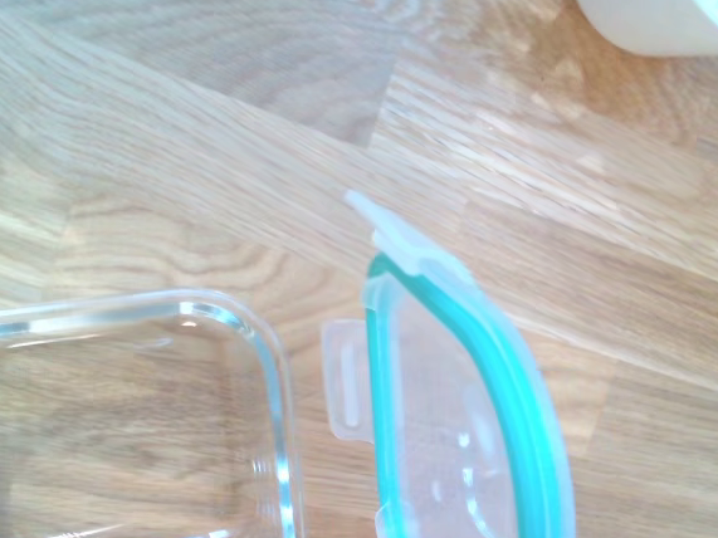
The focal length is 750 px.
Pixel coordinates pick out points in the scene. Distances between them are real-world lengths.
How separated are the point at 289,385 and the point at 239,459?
3.7 cm

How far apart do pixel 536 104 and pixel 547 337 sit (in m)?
0.11

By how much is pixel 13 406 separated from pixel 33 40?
0.14 m

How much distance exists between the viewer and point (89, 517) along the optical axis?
0.30 meters

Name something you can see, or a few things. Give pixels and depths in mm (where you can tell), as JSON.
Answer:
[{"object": "food container", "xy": [136, 435], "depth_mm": 304}, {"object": "lid", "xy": [463, 435]}]

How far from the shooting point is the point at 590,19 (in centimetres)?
32.4

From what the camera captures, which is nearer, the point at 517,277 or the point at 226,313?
the point at 226,313

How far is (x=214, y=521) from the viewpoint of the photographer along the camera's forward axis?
31.6 centimetres

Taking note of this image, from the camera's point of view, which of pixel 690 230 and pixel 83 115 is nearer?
pixel 83 115

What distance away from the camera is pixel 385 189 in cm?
31.7

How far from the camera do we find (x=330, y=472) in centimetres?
32.7

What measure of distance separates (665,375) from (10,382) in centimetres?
29.1

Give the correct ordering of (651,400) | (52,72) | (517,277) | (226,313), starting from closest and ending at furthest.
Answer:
1. (52,72)
2. (226,313)
3. (517,277)
4. (651,400)

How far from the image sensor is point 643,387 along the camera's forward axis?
363mm

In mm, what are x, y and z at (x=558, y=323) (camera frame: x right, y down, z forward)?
(93, 25, 347)

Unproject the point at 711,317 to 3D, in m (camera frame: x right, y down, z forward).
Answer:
(0.173, 0.024, 0.368)

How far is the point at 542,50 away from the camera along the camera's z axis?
0.33 meters

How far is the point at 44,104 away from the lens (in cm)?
28.0
